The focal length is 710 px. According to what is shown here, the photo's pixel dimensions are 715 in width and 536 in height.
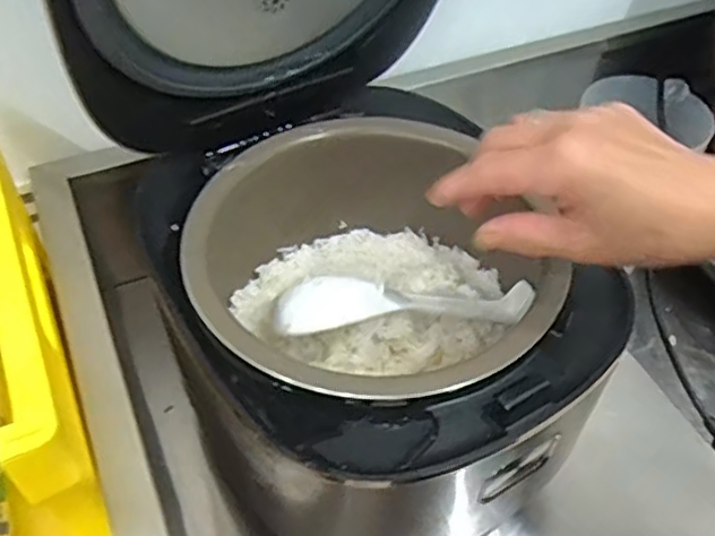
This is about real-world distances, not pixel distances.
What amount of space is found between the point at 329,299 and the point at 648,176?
0.210m

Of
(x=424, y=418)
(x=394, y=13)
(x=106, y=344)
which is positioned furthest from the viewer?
(x=394, y=13)

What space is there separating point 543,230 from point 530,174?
3.0cm

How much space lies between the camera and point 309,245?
0.570m

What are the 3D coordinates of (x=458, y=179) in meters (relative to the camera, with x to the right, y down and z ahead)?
(0.051, -0.045, 0.358)

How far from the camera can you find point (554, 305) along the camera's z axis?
38.8 centimetres

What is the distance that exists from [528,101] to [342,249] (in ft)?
0.934

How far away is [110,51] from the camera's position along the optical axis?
386 mm

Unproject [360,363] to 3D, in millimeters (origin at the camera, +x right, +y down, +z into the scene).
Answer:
(2, 62, 462)

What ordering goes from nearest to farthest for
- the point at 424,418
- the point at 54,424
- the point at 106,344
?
the point at 54,424
the point at 424,418
the point at 106,344

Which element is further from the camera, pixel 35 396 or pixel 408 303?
pixel 408 303

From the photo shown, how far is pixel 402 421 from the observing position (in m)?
0.360

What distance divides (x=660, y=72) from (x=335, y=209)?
437 mm

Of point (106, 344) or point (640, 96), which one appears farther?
point (640, 96)

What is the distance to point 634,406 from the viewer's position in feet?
1.898

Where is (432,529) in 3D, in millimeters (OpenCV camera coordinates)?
(52, 181, 489)

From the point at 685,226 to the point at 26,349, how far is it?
31.6 centimetres

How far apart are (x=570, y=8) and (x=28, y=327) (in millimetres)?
653

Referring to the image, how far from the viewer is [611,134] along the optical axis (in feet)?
1.068

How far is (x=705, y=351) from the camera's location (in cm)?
75.0

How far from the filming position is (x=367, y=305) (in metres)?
0.454

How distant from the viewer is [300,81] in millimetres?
498

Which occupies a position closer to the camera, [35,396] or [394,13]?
[35,396]
